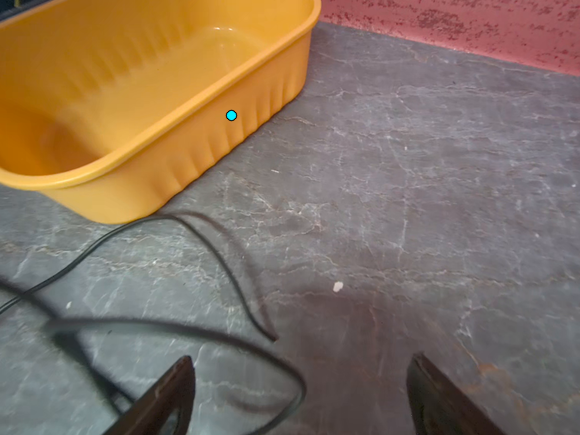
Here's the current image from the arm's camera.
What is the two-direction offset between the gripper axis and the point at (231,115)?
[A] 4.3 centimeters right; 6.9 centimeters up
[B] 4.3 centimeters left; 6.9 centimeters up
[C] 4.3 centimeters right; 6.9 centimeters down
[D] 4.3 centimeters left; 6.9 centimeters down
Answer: [B] 4.3 centimeters left; 6.9 centimeters up
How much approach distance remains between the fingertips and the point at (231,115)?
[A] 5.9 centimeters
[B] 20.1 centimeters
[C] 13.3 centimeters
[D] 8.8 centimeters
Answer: [C] 13.3 centimeters
